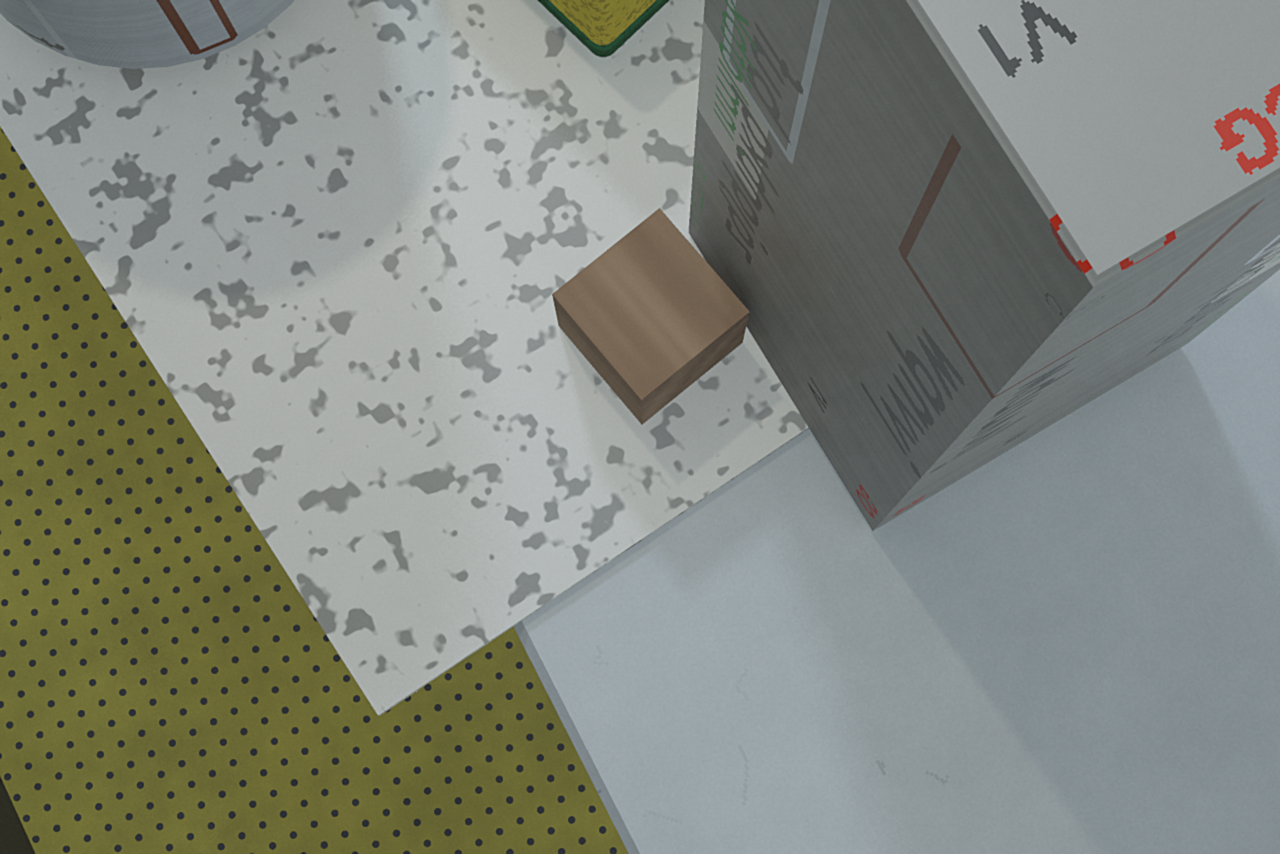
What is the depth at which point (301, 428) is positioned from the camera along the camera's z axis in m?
0.392

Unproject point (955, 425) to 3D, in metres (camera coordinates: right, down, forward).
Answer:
(0.045, 0.000, 0.278)

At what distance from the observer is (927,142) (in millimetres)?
219

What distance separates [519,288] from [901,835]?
0.436 feet

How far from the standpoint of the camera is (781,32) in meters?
0.251

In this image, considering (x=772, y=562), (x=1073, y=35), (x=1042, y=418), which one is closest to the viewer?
(x=1073, y=35)

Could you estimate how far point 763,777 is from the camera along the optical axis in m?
0.382

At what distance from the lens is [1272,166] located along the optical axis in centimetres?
19.6

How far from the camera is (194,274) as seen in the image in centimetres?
39.8

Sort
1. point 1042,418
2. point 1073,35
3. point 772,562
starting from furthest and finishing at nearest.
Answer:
point 772,562
point 1042,418
point 1073,35

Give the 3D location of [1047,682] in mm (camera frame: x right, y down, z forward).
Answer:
(80, 50, 385)

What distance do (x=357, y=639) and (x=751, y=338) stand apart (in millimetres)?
99

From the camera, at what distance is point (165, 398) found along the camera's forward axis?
1.229 meters

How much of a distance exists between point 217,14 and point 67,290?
2.963ft

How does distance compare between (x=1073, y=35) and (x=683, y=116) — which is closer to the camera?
(x=1073, y=35)

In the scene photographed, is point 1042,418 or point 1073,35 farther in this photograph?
point 1042,418

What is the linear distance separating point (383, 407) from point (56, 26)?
0.098 m

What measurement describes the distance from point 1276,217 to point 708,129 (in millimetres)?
112

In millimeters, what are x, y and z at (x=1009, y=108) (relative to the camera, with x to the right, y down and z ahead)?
(37, -32, 197)

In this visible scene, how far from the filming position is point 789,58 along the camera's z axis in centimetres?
25.4

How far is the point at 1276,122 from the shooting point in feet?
0.645
